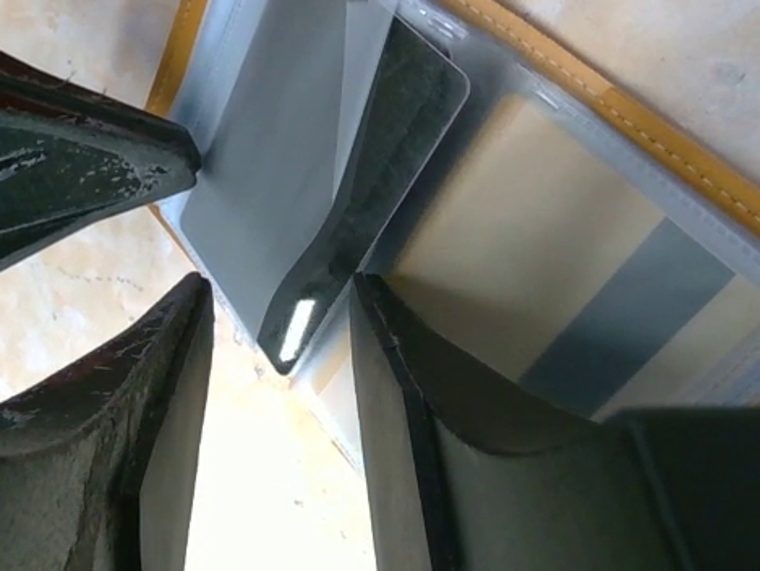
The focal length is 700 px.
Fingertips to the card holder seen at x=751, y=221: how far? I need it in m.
0.086 meters.

